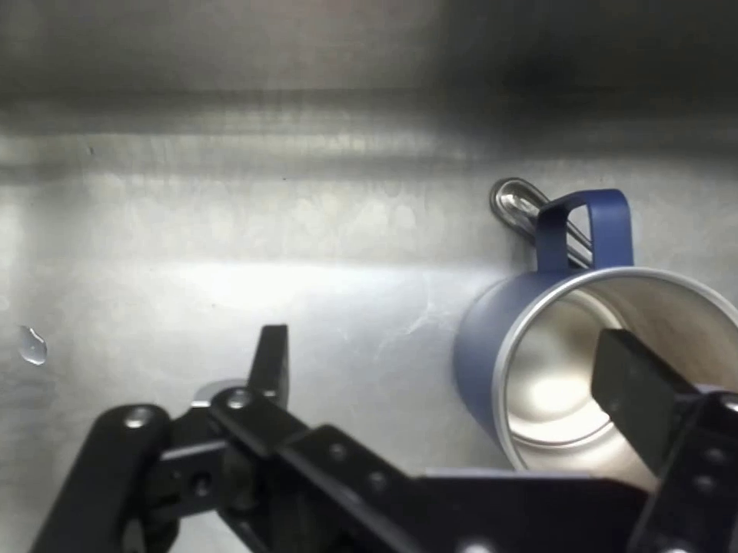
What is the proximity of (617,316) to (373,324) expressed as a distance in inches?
4.59

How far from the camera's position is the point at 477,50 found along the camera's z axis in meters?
0.218

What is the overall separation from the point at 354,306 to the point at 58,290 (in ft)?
0.506

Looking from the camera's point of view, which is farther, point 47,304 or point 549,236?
point 47,304

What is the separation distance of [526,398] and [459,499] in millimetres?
213

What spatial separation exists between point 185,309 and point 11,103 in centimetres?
13.4

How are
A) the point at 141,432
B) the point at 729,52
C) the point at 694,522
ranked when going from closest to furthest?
the point at 694,522
the point at 141,432
the point at 729,52

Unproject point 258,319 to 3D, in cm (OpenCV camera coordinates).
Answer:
(-5.6, 2.2, 28.5)

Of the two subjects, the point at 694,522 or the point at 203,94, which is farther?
the point at 203,94

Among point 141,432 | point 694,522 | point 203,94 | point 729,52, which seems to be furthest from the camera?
point 203,94

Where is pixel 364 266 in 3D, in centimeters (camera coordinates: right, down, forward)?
(-0.2, -0.5, 28.5)

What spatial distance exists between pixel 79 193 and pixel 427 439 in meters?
0.219

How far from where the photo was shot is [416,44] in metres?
0.211

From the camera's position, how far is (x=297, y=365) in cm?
28.5

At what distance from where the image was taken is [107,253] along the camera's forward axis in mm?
286

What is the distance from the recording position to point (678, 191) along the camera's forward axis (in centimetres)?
28.5

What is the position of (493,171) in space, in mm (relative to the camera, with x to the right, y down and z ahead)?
(62, -52, 286)

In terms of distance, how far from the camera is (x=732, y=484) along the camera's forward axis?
0.088 metres

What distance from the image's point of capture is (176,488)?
10.8cm

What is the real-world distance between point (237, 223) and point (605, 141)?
18.8 centimetres

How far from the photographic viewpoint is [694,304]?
20.0cm

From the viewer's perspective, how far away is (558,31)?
0.202 m

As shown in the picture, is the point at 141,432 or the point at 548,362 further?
the point at 548,362
